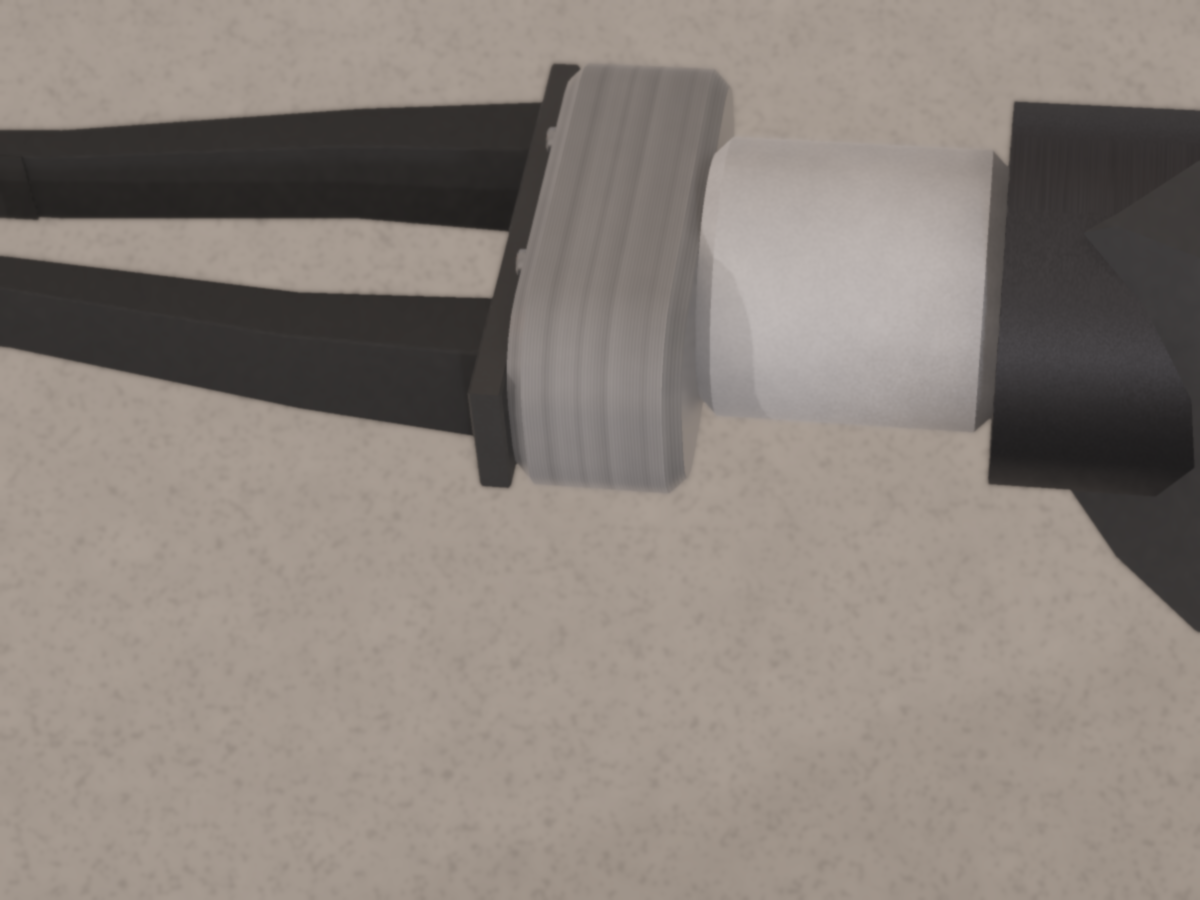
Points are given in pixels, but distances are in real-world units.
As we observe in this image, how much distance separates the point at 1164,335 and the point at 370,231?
1631 millimetres

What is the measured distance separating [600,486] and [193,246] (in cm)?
160.5

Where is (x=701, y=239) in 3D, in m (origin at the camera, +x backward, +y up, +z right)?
(-0.462, 0.037, 0.018)

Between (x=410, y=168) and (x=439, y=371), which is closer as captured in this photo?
(x=439, y=371)

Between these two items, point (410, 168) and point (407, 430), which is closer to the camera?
point (410, 168)

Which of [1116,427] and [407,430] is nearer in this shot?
[1116,427]

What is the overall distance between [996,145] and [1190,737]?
540 mm

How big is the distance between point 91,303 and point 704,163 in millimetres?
114

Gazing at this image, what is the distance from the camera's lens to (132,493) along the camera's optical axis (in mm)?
1901

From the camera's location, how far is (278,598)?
72.85 inches

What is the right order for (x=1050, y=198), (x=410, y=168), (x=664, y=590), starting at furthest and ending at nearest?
(x=664, y=590) → (x=410, y=168) → (x=1050, y=198)

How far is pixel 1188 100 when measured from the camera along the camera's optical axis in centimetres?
211.4

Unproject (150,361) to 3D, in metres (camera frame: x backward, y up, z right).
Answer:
(-0.482, 0.016, -0.083)

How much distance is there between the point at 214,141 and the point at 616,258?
9.5 centimetres

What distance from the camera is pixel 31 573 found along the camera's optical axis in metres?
1.863

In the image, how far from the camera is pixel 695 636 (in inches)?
72.13

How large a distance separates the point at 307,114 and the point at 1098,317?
0.533ft

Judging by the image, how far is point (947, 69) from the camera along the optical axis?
213.4 cm

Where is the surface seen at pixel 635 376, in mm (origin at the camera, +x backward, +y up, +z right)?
(-446, 13, 6)

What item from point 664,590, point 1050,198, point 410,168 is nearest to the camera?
point 1050,198

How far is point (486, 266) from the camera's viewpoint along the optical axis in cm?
201.9

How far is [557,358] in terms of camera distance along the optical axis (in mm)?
448

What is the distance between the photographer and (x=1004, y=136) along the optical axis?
2.093 m
